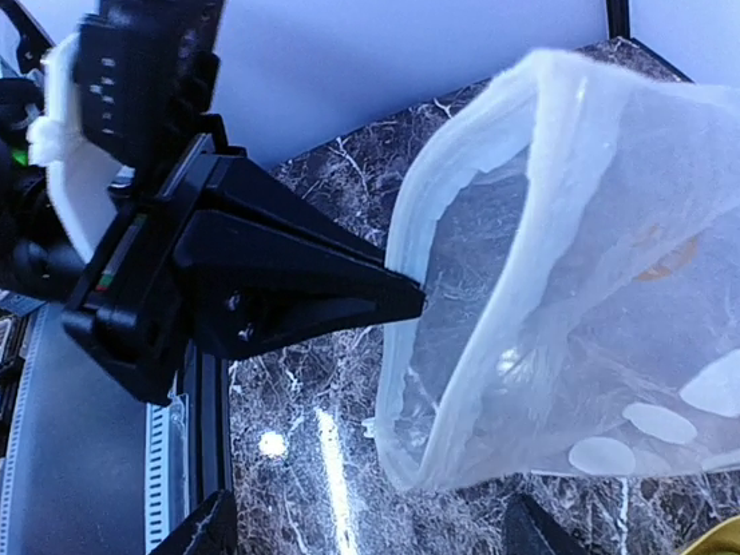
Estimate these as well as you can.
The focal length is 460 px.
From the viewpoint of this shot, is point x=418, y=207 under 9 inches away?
Yes
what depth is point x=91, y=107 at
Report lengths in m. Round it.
0.08 metres
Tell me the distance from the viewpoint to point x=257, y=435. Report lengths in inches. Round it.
18 inches
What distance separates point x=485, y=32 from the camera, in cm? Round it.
64 centimetres
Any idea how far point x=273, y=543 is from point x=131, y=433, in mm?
256 millimetres
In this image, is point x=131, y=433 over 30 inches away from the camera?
No
